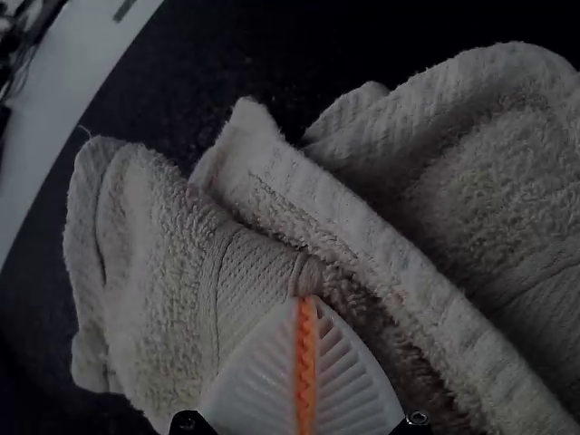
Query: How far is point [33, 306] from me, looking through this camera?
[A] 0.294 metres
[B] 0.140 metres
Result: [A] 0.294 metres
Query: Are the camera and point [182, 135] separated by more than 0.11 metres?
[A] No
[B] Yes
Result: [B] Yes
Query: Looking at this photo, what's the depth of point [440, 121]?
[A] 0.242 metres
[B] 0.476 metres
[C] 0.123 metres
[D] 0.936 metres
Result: [C] 0.123 metres
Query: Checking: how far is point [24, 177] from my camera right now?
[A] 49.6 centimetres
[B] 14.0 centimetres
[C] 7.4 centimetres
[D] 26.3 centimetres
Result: [A] 49.6 centimetres
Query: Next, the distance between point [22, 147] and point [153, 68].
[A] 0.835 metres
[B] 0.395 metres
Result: [B] 0.395 metres
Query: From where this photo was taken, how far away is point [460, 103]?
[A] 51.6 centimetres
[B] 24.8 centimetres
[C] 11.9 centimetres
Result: [C] 11.9 centimetres
